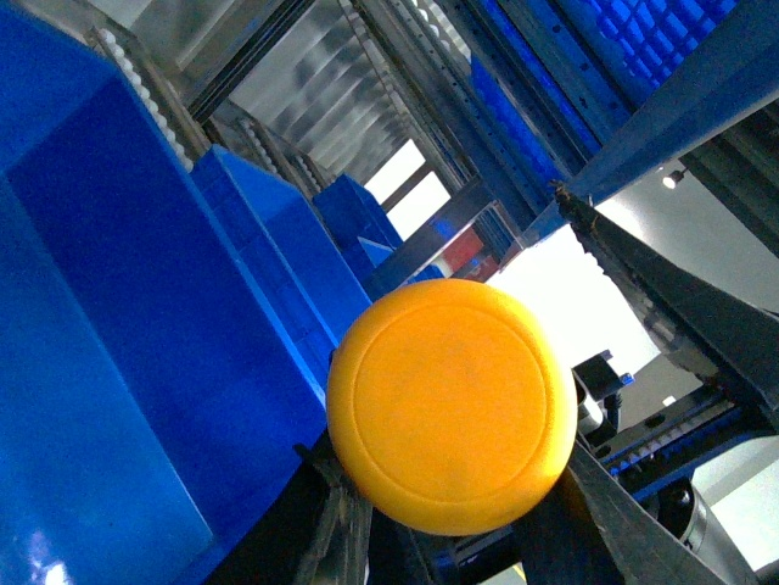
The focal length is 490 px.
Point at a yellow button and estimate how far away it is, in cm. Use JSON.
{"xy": [453, 396], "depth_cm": 7.1}
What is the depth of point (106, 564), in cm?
35.6
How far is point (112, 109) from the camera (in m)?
0.48
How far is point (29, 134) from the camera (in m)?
0.48
